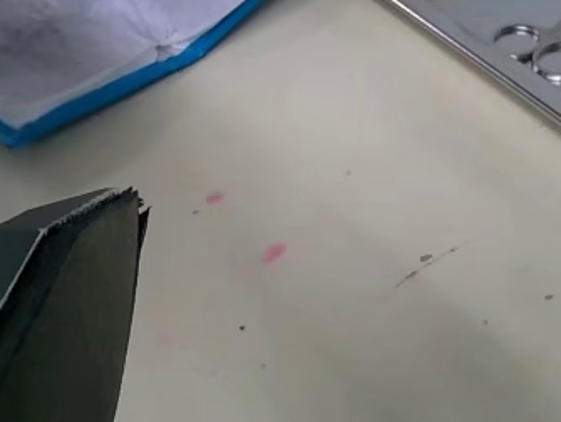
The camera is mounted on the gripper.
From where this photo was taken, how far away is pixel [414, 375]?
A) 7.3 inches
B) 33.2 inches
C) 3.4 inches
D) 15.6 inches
A
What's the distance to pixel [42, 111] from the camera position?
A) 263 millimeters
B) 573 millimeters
A
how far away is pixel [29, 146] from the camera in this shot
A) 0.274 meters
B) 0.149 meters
A
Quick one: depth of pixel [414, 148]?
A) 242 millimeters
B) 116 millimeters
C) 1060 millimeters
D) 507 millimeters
A
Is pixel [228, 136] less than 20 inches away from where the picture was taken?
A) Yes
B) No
A
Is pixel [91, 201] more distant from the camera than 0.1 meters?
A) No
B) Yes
A
